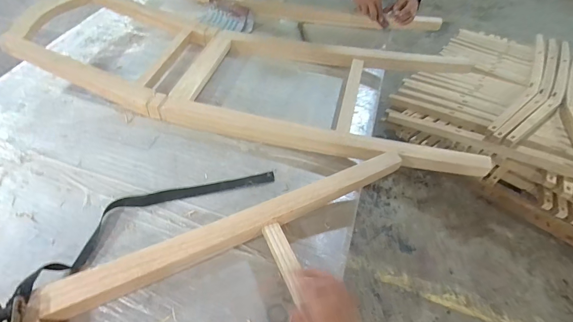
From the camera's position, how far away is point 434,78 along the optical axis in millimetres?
1579

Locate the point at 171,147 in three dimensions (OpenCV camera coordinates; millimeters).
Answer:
(-257, -31, 714)

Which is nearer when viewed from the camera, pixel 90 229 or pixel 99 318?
pixel 99 318

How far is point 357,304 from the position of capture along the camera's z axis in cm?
126.3

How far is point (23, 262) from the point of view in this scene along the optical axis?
1.755ft

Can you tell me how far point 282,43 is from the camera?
1.001 m

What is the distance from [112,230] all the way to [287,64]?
632 millimetres

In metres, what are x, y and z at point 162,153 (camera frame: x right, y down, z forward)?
(-0.273, -0.017, 0.701)

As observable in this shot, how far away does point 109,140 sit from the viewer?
2.343 feet

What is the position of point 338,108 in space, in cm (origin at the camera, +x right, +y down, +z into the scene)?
(12.2, -12.8, 80.2)

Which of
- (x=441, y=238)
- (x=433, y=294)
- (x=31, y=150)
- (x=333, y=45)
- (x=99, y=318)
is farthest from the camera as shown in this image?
(x=441, y=238)

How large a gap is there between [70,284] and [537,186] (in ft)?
5.183

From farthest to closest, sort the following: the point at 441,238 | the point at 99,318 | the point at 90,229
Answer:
the point at 441,238 > the point at 90,229 > the point at 99,318

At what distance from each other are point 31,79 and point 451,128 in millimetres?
1480

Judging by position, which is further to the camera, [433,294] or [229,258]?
[433,294]

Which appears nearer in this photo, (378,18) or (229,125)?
(229,125)

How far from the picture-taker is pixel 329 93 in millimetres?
854

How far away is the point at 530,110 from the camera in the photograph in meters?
1.365

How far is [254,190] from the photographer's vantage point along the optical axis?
65.9cm

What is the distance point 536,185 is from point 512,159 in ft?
0.512

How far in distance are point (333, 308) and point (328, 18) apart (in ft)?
3.032

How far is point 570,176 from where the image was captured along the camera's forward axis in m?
1.259

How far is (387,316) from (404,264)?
0.222m
